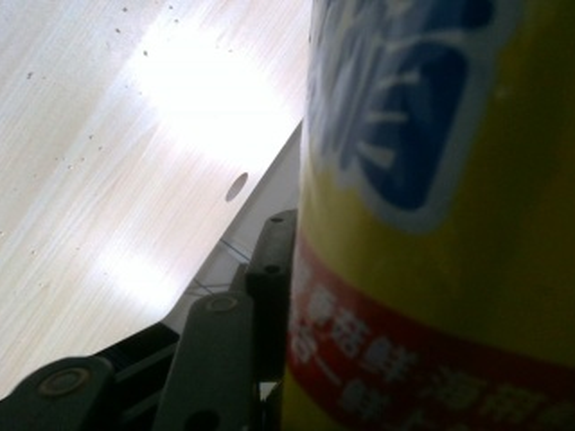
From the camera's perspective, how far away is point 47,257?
299 mm

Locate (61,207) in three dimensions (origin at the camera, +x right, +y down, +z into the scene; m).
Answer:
(-0.152, -0.006, 0.277)

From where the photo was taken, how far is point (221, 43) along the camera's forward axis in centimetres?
31.3

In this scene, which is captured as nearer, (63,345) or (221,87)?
(221,87)

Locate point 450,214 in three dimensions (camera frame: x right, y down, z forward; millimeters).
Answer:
(21, 0, 48)

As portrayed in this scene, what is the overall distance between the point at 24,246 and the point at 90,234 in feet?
0.194

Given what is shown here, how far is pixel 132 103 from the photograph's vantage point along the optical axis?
10.59 inches

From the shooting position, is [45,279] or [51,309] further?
[51,309]

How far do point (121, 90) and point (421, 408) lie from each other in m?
0.256

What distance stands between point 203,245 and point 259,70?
0.999 feet

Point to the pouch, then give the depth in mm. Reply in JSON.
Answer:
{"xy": [498, 216], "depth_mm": 46}

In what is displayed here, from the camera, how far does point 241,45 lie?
1.107 feet

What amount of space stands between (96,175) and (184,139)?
0.303 ft

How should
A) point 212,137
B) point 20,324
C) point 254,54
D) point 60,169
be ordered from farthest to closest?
point 212,137 → point 254,54 → point 20,324 → point 60,169

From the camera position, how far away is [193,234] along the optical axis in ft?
1.766

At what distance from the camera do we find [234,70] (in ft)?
1.167

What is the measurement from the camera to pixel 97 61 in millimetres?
223

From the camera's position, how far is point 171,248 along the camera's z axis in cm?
50.3
